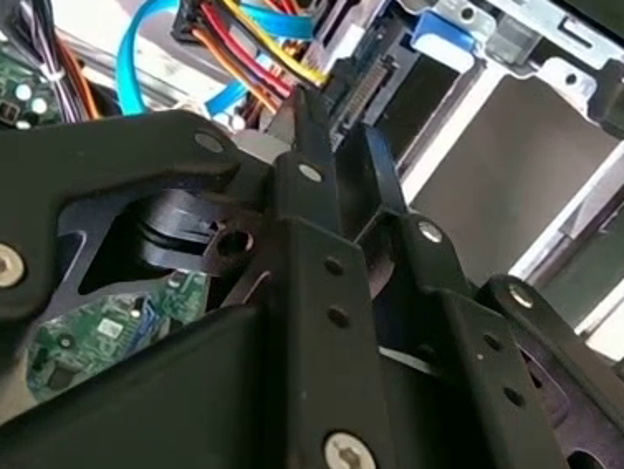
camera-to-point column 0, row 188 distance: 7.8 centimeters
depth to point column 260, row 461: 7.0 centimeters
distance point column 252, row 156 to point column 288, row 154: 0.7 centimeters
point column 252, row 156 depth: 11.9 centimeters
